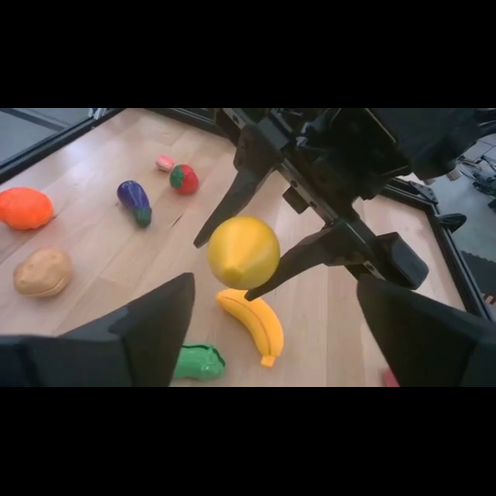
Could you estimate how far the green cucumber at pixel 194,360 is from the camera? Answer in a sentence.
The camera is 23.2 cm from the green cucumber at pixel 194,360.
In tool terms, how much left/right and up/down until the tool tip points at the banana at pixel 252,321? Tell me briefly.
About 0.5 cm left and 11.8 cm down.
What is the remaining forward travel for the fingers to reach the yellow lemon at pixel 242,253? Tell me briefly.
Something like 2.9 cm.
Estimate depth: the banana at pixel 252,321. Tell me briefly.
About 27.5 cm from the camera.
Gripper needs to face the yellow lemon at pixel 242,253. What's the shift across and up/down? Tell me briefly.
1.3 cm left and 0.4 cm up, roughly.
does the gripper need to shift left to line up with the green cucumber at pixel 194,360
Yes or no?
Yes.
